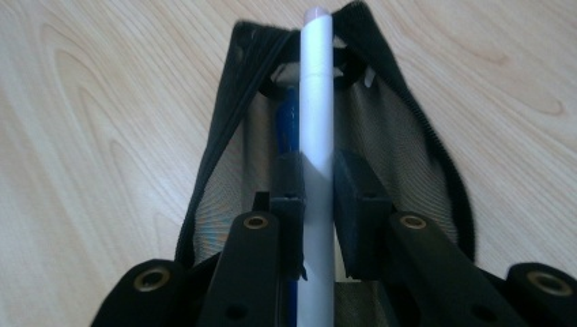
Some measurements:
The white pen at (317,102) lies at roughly 10.2 cm from the camera.
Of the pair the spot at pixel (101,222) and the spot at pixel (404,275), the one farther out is the spot at pixel (101,222).
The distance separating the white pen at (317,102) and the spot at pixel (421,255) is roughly 6.0 cm.
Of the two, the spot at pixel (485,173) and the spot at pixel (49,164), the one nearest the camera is the spot at pixel (485,173).
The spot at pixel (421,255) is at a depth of 6.0 cm.
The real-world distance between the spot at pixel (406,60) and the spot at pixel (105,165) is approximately 20.2 cm.
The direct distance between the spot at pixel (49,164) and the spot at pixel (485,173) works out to 26.8 cm.
